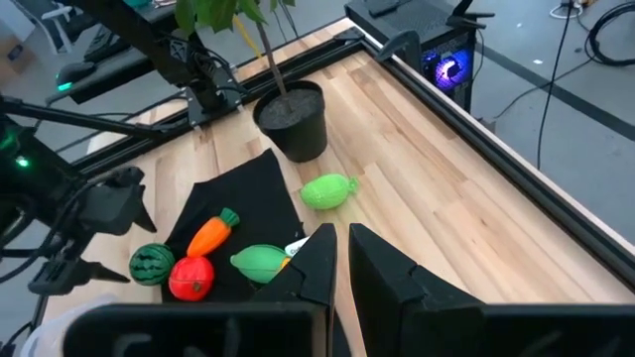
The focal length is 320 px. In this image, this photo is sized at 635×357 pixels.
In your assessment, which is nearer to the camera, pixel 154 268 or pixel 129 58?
pixel 154 268

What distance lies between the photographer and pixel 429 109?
22.05 inches

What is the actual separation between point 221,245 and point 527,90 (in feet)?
5.800

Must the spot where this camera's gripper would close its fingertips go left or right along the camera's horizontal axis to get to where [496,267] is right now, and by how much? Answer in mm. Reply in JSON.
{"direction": "right", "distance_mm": 198}

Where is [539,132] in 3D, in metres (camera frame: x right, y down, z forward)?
(1.024, -0.223, 1.454)

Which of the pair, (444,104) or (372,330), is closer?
(372,330)

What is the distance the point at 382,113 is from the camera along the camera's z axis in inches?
23.20

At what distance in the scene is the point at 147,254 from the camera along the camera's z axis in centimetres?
45.1

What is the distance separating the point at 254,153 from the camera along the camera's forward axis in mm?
619

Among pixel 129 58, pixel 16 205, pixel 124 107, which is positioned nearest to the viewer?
pixel 16 205

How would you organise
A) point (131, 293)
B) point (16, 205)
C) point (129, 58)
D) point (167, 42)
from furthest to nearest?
point (129, 58) → point (167, 42) → point (131, 293) → point (16, 205)

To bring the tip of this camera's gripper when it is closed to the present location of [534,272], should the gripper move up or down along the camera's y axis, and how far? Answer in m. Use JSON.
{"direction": "down", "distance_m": 0.081}

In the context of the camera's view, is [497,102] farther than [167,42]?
Yes

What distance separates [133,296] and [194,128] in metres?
0.373

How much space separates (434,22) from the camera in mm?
1057

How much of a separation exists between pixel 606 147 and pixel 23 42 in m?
5.216

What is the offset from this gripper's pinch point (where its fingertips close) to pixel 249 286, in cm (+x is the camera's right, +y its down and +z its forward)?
(-9.6, 12.2, 32.4)

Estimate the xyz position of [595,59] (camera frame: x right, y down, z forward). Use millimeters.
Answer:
(1440, -620, 1634)

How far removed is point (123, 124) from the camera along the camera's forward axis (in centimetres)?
68.7

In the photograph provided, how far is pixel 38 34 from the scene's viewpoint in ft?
12.600

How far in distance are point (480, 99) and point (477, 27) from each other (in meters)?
0.803

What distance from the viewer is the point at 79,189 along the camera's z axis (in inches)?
14.30

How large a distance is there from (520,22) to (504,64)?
464mm

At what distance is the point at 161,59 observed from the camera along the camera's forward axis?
58.7 cm

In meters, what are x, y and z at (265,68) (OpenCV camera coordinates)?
(-0.118, -0.277, 0.796)

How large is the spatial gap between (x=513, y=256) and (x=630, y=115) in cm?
155.5

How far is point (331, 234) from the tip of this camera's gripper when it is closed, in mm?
15
